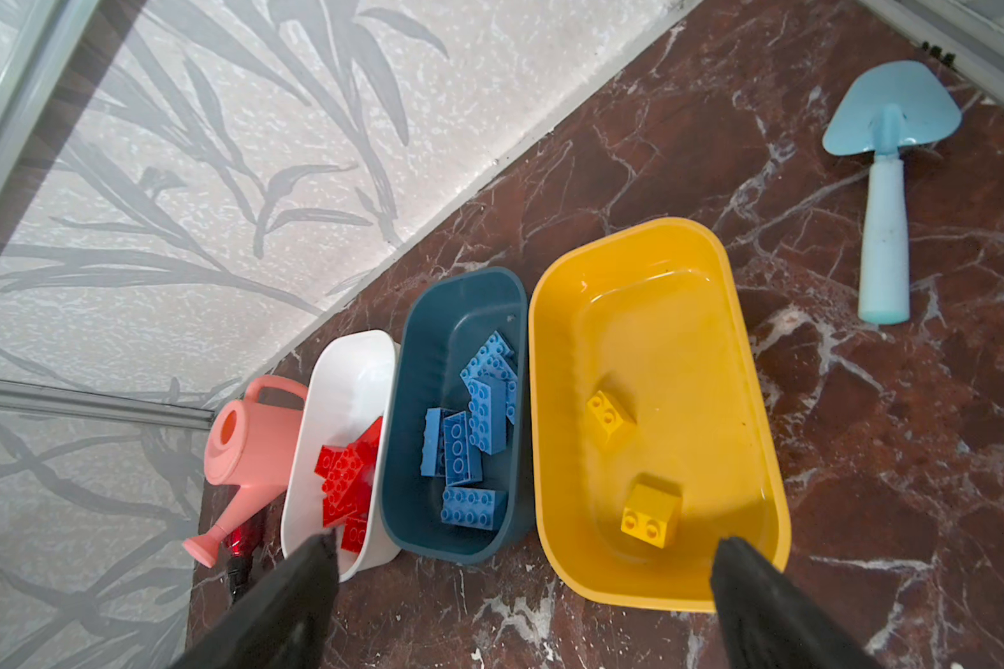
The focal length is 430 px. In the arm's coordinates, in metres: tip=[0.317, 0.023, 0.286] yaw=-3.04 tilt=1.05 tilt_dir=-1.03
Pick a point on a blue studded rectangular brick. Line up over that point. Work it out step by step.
Blue studded rectangular brick: pixel (464, 469)
Where the gripper would land: (748, 532)
Gap right in the image ~ -0.241 m
Gap up in the image ~ 0.052 m
Image right, in the arm's axes = (cos(yaw), sin(yaw)) = (cos(-3.04), sin(-3.04)) = (-0.995, -0.101)
Image up, in the arm's axes = (-sin(yaw), cos(yaw)) = (0.101, -0.995)
Move = gap right * image right + gap up * image up = -0.241 * (-0.995, -0.101) + 0.052 * (0.101, -0.995) = (0.245, -0.027) m
Target = tip + move = (0.317, 0.023) + (0.245, -0.027) = (0.562, -0.004) m
Length of the move = sqrt(0.245**2 + (-0.027)**2) = 0.246 m
Lined up before moving (within 0.02 m)? 0.246 >= 0.02, so no
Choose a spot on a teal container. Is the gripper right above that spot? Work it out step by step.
Teal container: pixel (472, 304)
Where the gripper would land: (748, 532)
Gap right in the image ~ -0.237 m
Gap up in the image ~ 0.218 m
Image right, in the arm's axes = (cos(yaw), sin(yaw)) = (cos(-3.04), sin(-3.04)) = (-0.995, -0.101)
Image up, in the arm's axes = (-sin(yaw), cos(yaw)) = (0.101, -0.995)
Move = gap right * image right + gap up * image up = -0.237 * (-0.995, -0.101) + 0.218 * (0.101, -0.995) = (0.258, -0.193) m
Target = tip + move = (0.317, 0.023) + (0.258, -0.193) = (0.575, -0.170) m
Length of the move = sqrt(0.258**2 + (-0.193)**2) = 0.322 m
Lined up (within 0.02 m)? 0.322 >= 0.02, so no
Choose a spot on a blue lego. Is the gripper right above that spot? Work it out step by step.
Blue lego: pixel (434, 440)
Where the gripper would land: (748, 532)
Gap right in the image ~ -0.273 m
Gap up in the image ~ 0.079 m
Image right, in the arm's axes = (cos(yaw), sin(yaw)) = (cos(-3.04), sin(-3.04)) = (-0.995, -0.101)
Image up, in the arm's axes = (-sin(yaw), cos(yaw)) = (0.101, -0.995)
Move = gap right * image right + gap up * image up = -0.273 * (-0.995, -0.101) + 0.079 * (0.101, -0.995) = (0.280, -0.051) m
Target = tip + move = (0.317, 0.023) + (0.280, -0.051) = (0.597, -0.028) m
Length of the move = sqrt(0.280**2 + (-0.051)**2) = 0.285 m
Lined up (within 0.02 m)? 0.285 >= 0.02, so no
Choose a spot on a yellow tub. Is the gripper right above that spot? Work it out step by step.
Yellow tub: pixel (638, 334)
Where the gripper would land: (748, 532)
Gap right in the image ~ -0.057 m
Gap up in the image ~ 0.148 m
Image right, in the arm's axes = (cos(yaw), sin(yaw)) = (cos(-3.04), sin(-3.04)) = (-0.995, -0.101)
Image up, in the arm's axes = (-sin(yaw), cos(yaw)) = (0.101, -0.995)
Move = gap right * image right + gap up * image up = -0.057 * (-0.995, -0.101) + 0.148 * (0.101, -0.995) = (0.072, -0.142) m
Target = tip + move = (0.317, 0.023) + (0.072, -0.142) = (0.389, -0.119) m
Length of the move = sqrt(0.072**2 + (-0.142)**2) = 0.159 m
Lined up (within 0.02 m)? 0.159 >= 0.02, so no
